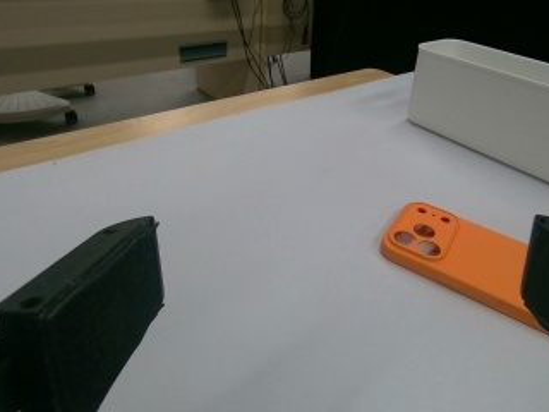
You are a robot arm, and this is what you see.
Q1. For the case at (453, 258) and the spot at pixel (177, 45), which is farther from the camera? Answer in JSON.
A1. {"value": "spot at pixel (177, 45)"}

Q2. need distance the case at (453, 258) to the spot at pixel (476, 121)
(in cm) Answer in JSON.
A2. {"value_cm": 21.9}

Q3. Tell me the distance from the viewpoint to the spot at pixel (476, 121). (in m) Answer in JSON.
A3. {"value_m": 0.404}

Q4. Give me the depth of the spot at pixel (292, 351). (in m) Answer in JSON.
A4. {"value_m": 0.212}

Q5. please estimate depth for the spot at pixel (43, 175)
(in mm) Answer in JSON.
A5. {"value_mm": 344}

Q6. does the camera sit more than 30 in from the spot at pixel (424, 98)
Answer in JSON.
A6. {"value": false}

